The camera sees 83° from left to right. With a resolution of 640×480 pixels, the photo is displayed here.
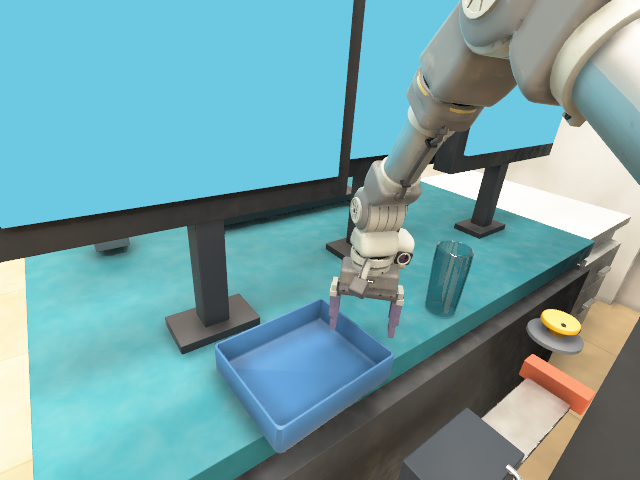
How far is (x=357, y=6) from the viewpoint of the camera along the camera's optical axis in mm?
613

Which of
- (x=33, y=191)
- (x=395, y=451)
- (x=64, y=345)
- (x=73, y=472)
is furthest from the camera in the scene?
(x=395, y=451)

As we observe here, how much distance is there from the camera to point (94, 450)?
0.490 meters

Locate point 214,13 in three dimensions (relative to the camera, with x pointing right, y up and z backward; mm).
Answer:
(-139, 298, -475)

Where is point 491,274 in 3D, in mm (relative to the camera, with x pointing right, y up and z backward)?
(470, -95, -989)

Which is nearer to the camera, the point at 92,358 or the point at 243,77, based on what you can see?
the point at 243,77

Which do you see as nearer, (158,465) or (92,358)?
(158,465)

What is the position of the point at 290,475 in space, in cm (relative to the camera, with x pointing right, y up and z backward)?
(-4.6, -36.4, -55.7)

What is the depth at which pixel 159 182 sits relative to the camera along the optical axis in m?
0.517

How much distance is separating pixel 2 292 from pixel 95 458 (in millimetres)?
2148

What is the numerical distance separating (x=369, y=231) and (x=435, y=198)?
1.099 m

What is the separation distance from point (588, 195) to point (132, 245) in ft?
8.380

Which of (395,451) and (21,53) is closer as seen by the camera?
(21,53)

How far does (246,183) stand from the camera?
60.2 cm

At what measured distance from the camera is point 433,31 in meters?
0.853

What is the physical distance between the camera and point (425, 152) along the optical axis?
1.346 ft

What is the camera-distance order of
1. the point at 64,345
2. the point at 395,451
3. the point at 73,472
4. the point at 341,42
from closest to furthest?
the point at 73,472
the point at 341,42
the point at 64,345
the point at 395,451

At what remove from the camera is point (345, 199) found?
1386 mm

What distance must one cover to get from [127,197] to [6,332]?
6.064 ft

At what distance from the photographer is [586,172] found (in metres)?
2.242

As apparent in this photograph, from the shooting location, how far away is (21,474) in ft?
3.882

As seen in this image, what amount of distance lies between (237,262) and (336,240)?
0.297m

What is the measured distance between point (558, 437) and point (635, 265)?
140.9cm
